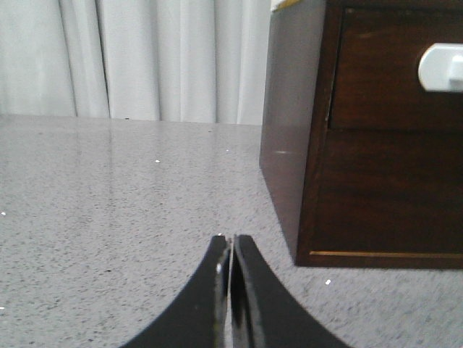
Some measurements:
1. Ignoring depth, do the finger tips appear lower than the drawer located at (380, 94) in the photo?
yes
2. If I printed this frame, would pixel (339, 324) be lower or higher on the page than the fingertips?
lower
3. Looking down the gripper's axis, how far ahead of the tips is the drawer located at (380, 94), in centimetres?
15.7 centimetres
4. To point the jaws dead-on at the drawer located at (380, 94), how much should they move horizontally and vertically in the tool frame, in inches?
4.3 inches to the right, 1.0 inches up
